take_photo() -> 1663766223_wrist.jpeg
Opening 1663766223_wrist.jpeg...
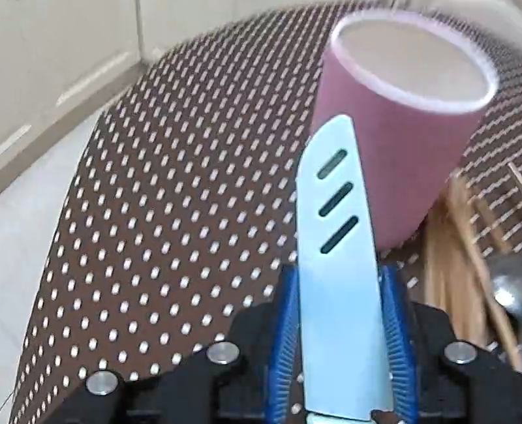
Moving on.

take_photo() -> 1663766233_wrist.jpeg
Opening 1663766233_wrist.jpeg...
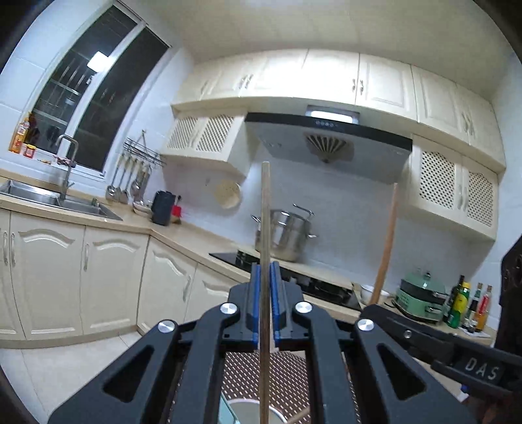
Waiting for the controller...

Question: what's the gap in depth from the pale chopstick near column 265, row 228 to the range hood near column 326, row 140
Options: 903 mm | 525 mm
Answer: 903 mm

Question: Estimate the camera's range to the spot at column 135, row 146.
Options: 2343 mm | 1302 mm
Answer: 1302 mm

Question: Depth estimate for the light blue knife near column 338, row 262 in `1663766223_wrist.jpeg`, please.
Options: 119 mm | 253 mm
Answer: 119 mm

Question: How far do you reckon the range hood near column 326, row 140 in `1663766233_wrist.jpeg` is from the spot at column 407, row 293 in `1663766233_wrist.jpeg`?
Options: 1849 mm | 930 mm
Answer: 930 mm

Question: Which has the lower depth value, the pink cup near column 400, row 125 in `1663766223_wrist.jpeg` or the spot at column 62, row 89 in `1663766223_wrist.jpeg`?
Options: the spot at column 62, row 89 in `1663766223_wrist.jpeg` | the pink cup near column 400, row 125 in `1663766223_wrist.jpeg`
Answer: the pink cup near column 400, row 125 in `1663766223_wrist.jpeg`

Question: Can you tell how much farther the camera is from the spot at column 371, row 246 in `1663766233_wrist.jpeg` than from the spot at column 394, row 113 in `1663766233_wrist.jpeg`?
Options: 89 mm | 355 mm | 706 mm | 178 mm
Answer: 355 mm

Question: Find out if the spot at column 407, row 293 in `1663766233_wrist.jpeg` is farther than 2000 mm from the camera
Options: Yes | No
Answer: No

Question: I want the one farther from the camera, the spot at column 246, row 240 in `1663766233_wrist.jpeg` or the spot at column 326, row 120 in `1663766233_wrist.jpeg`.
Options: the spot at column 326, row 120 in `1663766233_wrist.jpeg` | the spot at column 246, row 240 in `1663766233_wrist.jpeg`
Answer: the spot at column 246, row 240 in `1663766233_wrist.jpeg`

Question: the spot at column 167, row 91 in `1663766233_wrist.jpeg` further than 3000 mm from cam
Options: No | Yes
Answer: No

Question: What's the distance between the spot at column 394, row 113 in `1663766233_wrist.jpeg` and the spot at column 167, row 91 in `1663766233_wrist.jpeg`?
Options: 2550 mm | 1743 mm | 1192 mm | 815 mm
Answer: 1743 mm

